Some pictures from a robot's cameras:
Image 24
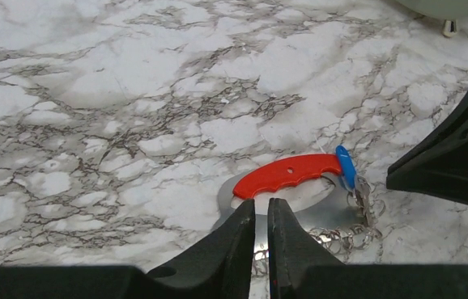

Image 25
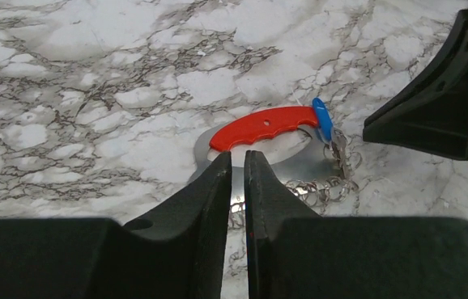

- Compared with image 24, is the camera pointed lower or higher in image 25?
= lower
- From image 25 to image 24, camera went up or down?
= up
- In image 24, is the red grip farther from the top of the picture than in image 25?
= yes
